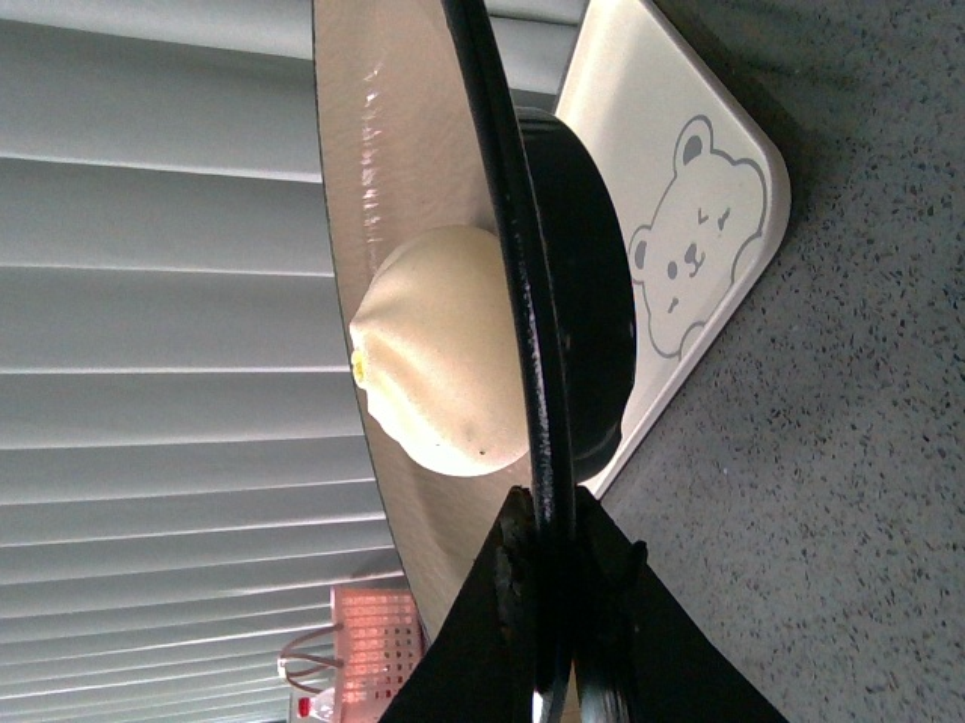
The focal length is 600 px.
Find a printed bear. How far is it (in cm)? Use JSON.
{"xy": [709, 217], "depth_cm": 27.5}
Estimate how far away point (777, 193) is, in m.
0.229
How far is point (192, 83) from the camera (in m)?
0.456
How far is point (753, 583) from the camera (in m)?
0.249
